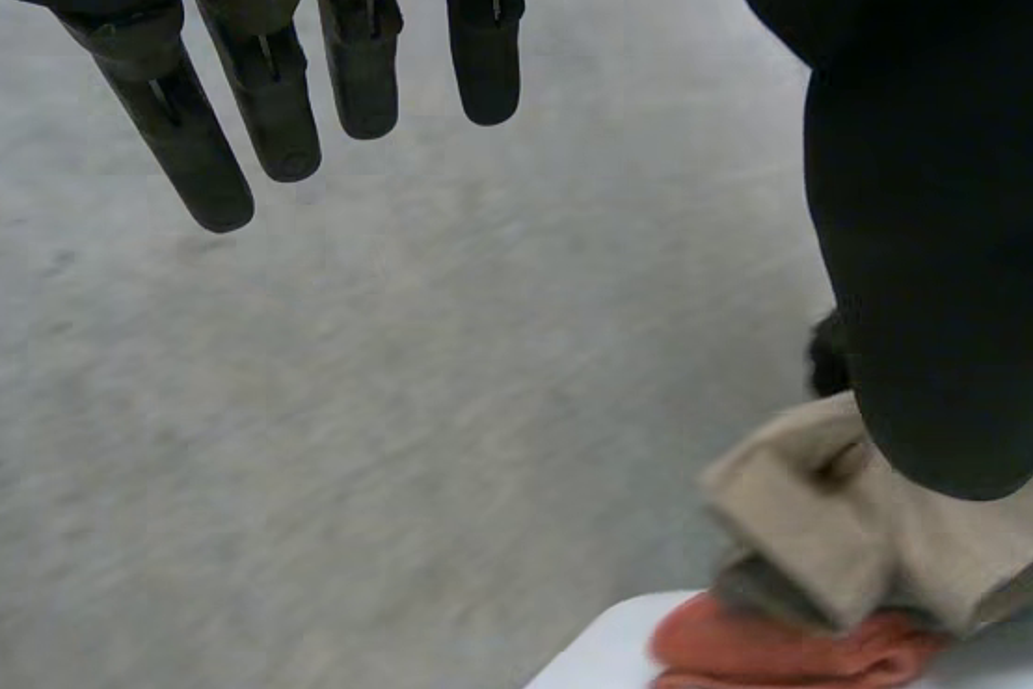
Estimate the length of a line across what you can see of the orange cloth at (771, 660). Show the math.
Real span ≈ 22.2 cm
Opposite edges: (648, 649), (920, 675)
Apparent span = √((920 − 648)² + (675 − 649)²) = 273 px
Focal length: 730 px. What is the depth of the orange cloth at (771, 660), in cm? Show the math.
Depth = focal length × real span ÷ apparent span = 730 × 22.2 ÷ 273 = 59.4 cm
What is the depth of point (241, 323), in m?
0.711
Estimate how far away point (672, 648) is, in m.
0.648
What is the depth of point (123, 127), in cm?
68.3
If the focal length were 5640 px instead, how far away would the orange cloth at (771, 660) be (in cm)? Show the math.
Depth = focal length × real span ÷ apparent span = 5640 × 22.2 ÷ 273 = 458.6 cm
